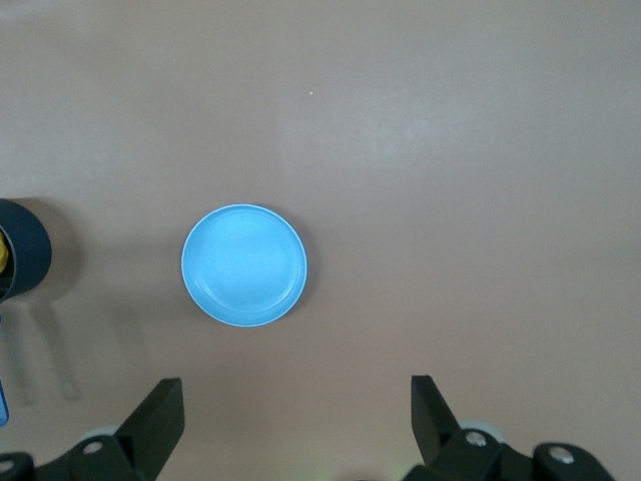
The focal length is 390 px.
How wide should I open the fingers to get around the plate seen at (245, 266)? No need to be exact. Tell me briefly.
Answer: The real-world width of the plate seen at (245, 266) is close to 20 cm.
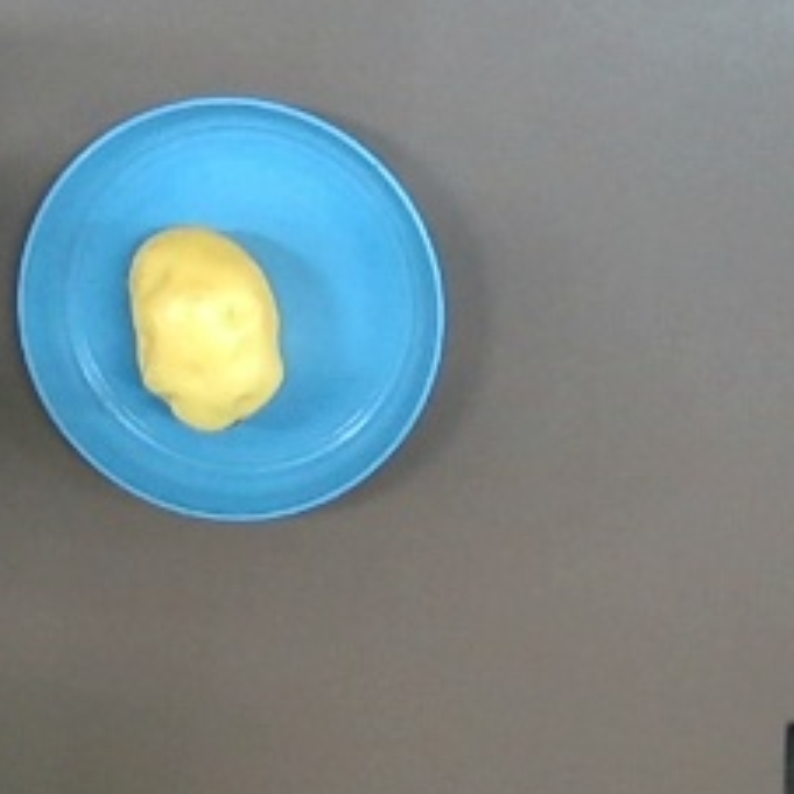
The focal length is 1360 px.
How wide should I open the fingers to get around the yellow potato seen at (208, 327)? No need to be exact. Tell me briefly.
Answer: The real-world width of the yellow potato seen at (208, 327) is close to 6 cm.
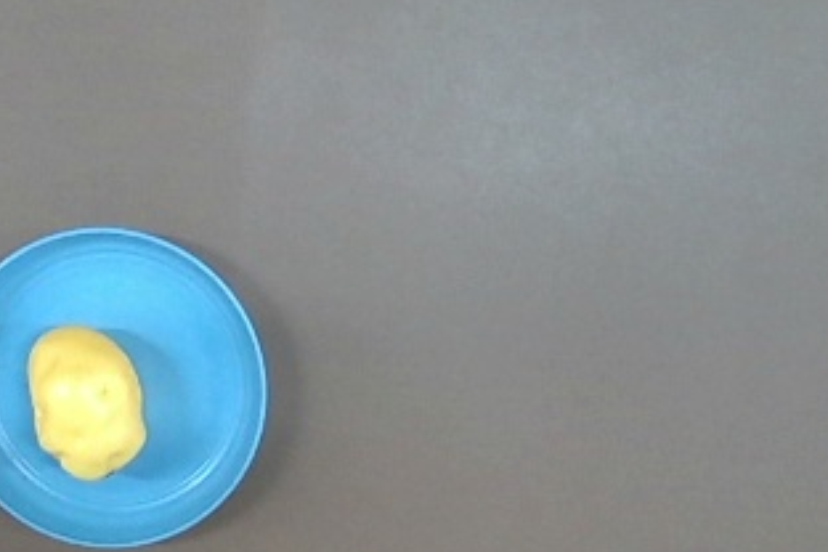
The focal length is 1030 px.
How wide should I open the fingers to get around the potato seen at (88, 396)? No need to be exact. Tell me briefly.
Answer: The real-world width of the potato seen at (88, 396) is close to 6 cm.
